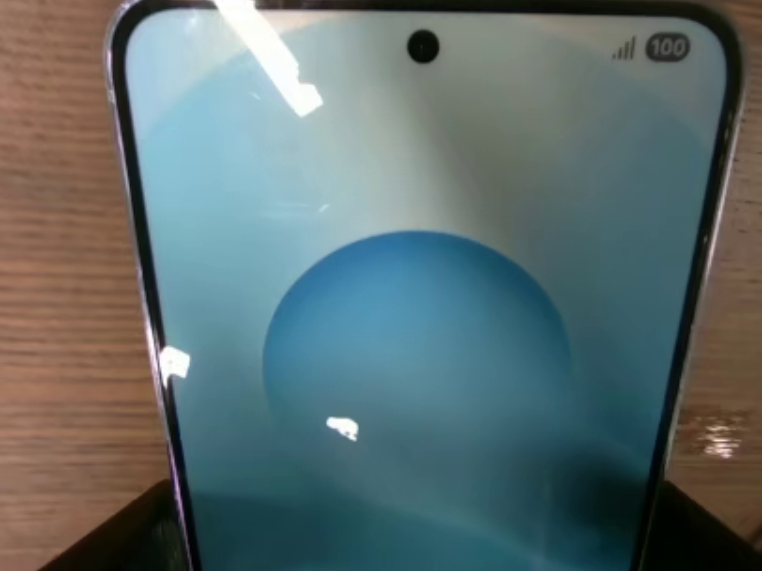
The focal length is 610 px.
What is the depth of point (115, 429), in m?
0.13
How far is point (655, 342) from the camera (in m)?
0.08
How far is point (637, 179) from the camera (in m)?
0.07
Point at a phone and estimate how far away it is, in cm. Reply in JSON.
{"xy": [426, 162], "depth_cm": 7.0}
